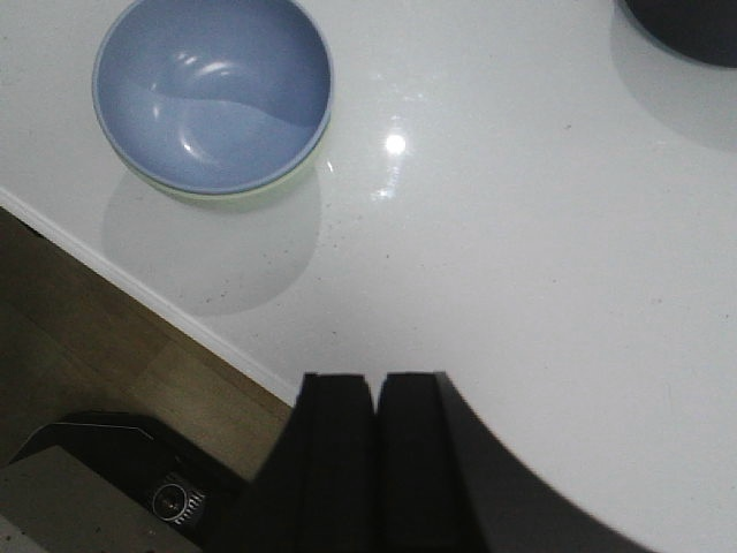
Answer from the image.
> Give me the range from the camera to the surface at (68, 335).
1: 52.6 centimeters
2: 109.6 centimeters
3: 75.9 centimeters
2
> What depth would a depth sensor at the camera report for the surface at (279, 252)?
1: 16.6 centimeters
2: 11.2 centimeters
3: 36.5 centimeters
4: 24.6 centimeters
3
> Going by depth from the camera, is the surface at (98, 355) the nearer one relative to the surface at (675, 433)?
1: No
2: Yes
1
> Is the surface at (405, 483) nearer the camera than the surface at (456, 27), or is it the reverse?
1: the surface at (456, 27)
2: the surface at (405, 483)
2
> Along the viewing direction, how far away is the surface at (97, 180)?
1: 17.0 centimeters
2: 25.3 centimeters
3: 37.6 centimeters
3
> Give an estimate of the distance between the surface at (68, 335) and the surface at (675, 433).
1: 483.2 centimeters
2: 227.1 centimeters
3: 106.8 centimeters
4: 50.2 centimeters
3
